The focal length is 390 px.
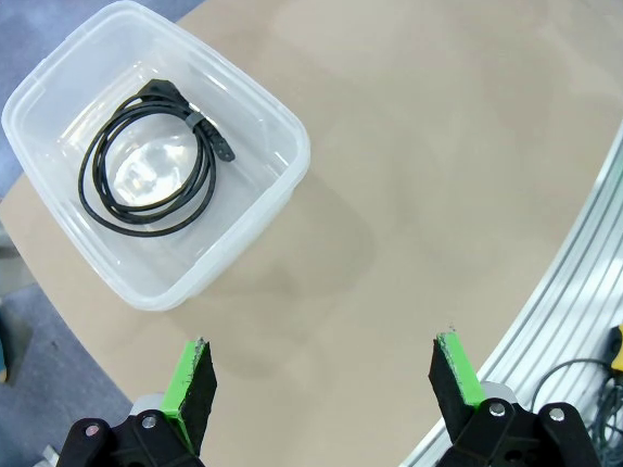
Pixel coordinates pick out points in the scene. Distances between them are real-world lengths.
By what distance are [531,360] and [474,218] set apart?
28.0 cm

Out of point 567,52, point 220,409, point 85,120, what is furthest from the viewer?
point 567,52

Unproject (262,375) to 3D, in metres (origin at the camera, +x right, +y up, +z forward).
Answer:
(-0.051, -0.144, 0.383)

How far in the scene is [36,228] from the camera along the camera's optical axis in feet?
1.387

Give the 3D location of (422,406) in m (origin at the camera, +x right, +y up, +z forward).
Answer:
(0.116, -0.181, 0.374)

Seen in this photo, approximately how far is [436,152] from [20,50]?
7.827 ft

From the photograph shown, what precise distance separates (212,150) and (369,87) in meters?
0.208

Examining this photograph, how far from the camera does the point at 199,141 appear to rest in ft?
1.333

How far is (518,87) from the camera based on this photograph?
0.471m

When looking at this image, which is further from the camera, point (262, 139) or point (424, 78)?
point (424, 78)

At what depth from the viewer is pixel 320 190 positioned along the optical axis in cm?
43.2

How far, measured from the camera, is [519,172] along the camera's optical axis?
0.439 m

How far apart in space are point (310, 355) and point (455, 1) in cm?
54.8

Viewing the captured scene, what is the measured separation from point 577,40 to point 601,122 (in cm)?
16.6

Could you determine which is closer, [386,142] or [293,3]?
[386,142]

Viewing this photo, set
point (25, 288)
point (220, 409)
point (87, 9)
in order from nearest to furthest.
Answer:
point (220, 409), point (25, 288), point (87, 9)

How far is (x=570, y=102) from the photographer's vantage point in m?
0.468

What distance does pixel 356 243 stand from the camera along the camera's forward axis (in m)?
0.417

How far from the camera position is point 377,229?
421 mm

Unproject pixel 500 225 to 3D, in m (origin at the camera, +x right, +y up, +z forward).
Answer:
(0.220, 0.011, 0.422)

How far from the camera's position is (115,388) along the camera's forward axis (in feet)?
3.969

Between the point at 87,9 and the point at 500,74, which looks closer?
the point at 500,74

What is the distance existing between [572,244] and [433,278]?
35.0 centimetres
